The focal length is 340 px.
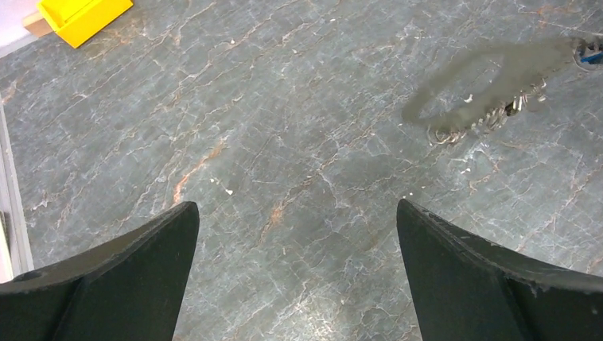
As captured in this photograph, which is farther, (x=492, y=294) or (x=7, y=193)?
(x=7, y=193)

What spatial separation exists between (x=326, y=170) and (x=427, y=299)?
245 mm

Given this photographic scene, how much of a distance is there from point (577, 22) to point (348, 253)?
344 mm

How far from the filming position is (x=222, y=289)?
33.9 cm

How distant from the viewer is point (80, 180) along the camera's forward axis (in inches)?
15.54

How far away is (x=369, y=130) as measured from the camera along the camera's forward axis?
1.183 ft

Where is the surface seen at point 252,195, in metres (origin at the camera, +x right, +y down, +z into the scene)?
(-0.051, 0.026, 0.360)

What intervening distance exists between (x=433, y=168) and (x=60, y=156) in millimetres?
424

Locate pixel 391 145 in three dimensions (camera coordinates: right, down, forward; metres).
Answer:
(0.093, -0.026, 0.353)

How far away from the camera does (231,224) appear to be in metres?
0.355

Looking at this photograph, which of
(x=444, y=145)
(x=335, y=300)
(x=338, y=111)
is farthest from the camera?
(x=338, y=111)

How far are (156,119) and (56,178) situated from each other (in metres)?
0.136

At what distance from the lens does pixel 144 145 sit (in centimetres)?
39.5

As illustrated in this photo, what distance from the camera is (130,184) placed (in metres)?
0.384

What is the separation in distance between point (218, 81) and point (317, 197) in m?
0.183

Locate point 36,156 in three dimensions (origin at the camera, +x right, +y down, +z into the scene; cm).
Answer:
(-32.2, -1.6, 41.2)

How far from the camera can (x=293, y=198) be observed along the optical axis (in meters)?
0.353

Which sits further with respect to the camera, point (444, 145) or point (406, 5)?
point (406, 5)

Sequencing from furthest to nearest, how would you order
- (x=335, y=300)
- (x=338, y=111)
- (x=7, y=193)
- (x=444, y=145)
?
(x=7, y=193), (x=338, y=111), (x=444, y=145), (x=335, y=300)

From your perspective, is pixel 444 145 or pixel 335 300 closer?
pixel 335 300

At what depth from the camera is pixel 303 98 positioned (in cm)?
38.1

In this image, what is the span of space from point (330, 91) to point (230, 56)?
0.429 ft

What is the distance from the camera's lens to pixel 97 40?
17.59 inches
